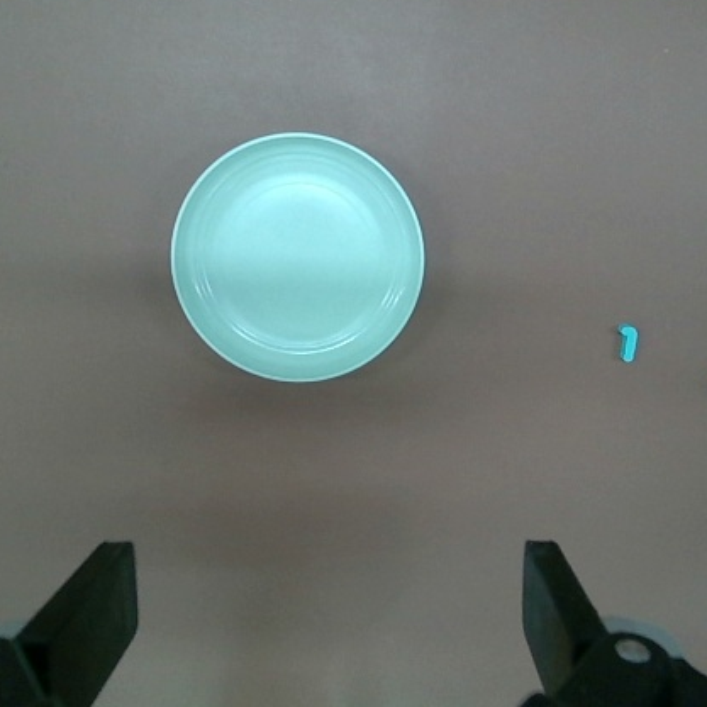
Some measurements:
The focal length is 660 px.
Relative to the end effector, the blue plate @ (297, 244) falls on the left.
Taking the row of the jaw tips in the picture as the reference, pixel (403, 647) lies below it.
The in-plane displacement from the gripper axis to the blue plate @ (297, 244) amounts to 5.2 centimetres left and 8.0 centimetres up.
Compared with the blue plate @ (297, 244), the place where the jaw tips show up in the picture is lower.
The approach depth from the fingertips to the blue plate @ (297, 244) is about 37.7 centimetres.
